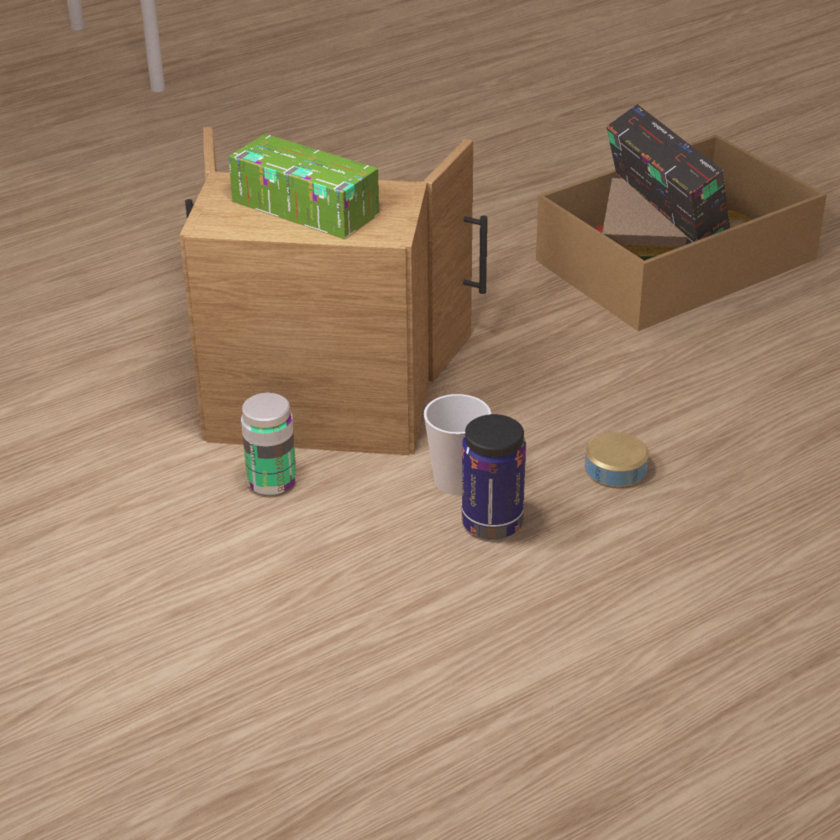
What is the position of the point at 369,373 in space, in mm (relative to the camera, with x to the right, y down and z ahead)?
(-68, -62, 2140)

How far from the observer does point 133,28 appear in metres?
3.432

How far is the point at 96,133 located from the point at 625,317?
114.8 centimetres

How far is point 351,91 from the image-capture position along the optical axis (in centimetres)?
316.9

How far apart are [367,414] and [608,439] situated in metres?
0.330

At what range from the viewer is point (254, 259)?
2056 millimetres

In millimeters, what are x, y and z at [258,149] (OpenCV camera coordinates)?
(-212, -354, 2097)

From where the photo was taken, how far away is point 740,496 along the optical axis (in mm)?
2135

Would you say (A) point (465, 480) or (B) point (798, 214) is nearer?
(A) point (465, 480)

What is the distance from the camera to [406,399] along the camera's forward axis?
215.9cm

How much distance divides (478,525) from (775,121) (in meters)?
1.353

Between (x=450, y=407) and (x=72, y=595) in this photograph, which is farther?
(x=450, y=407)

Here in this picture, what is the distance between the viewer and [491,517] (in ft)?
6.694

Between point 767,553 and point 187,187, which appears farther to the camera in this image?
point 187,187

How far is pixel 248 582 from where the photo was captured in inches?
79.04

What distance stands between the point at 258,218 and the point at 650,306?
675 millimetres

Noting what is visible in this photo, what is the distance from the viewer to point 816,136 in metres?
2.990
